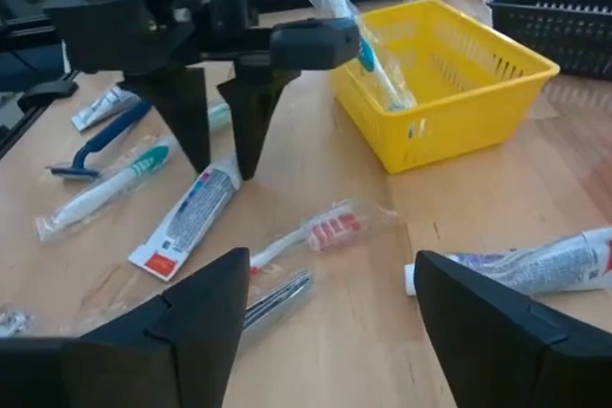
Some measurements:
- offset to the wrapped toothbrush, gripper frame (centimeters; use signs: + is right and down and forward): [+4, -5, +21]
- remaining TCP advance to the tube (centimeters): 13
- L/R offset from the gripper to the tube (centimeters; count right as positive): -8
